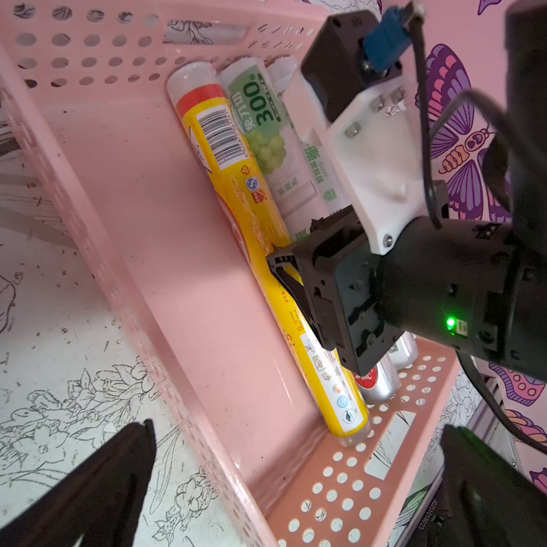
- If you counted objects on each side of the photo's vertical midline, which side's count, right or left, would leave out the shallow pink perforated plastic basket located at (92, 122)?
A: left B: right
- B
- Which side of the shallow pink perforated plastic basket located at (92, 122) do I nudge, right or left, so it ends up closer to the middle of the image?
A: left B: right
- A
